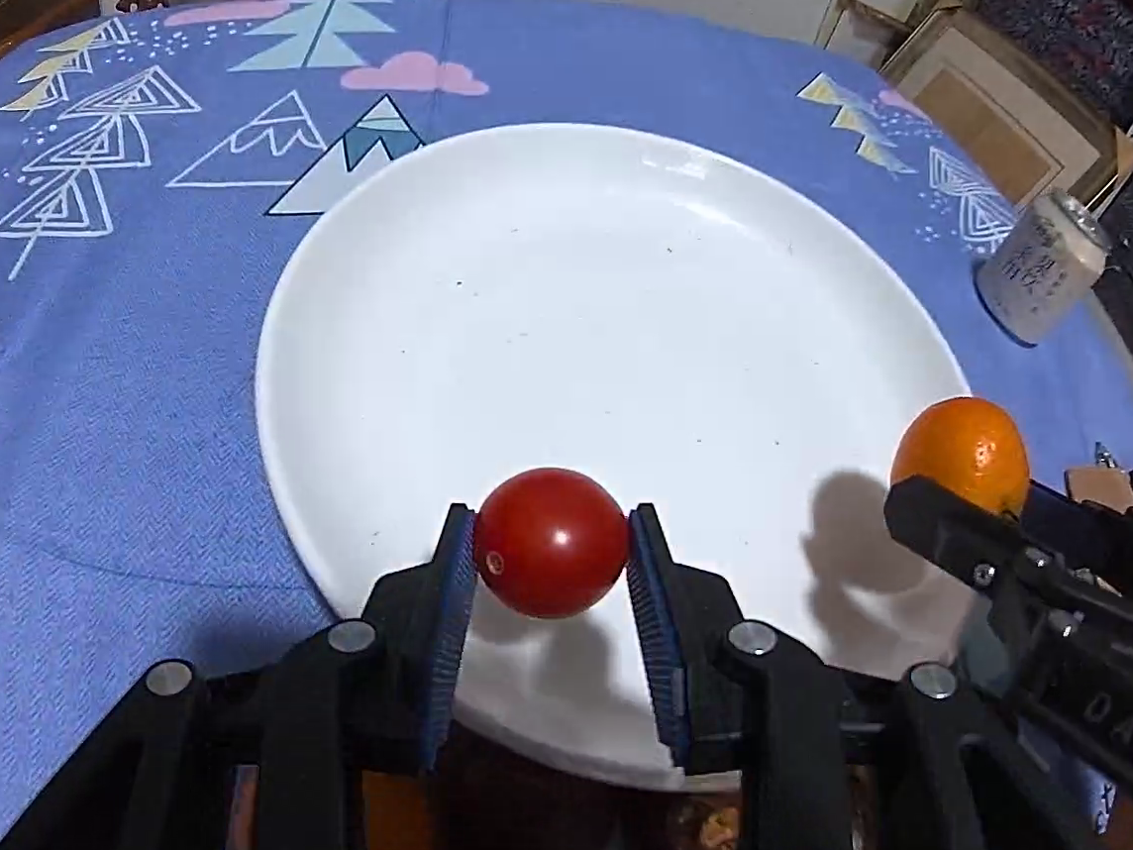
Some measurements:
Work out whether the small red tomato or the small orange at (963, 442) is the more distant one.
Answer: Of the two, the small red tomato and the small orange at (963, 442), the farther is the small orange.
teleop here, will the small red tomato fit between the pads at 7cm open? (yes/no)
Answer: yes
Could you estimate how far the white plate is from the camera, in cm?
Answer: Measured from the camera, the white plate is 23.4cm away.
